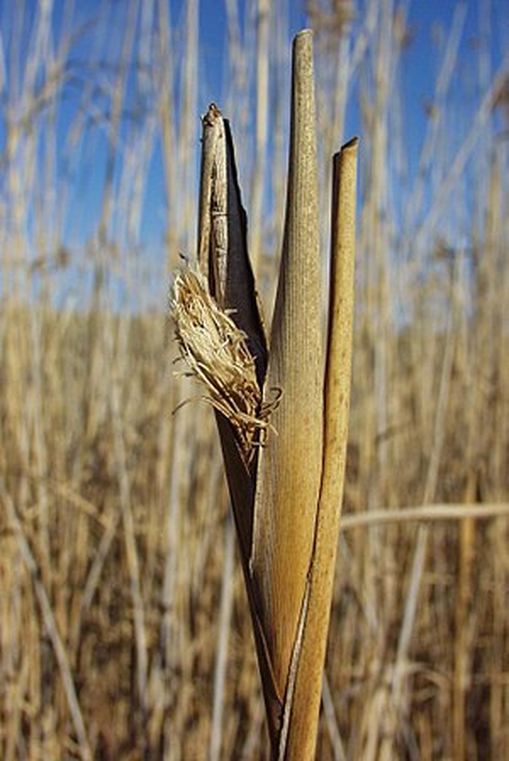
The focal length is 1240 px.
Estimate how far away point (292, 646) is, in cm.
14.3
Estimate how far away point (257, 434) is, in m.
0.147
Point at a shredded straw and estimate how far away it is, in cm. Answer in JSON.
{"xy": [219, 359], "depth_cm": 14.8}
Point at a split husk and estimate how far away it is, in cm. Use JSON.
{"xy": [279, 403], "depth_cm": 14.4}
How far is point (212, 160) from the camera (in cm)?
14.9
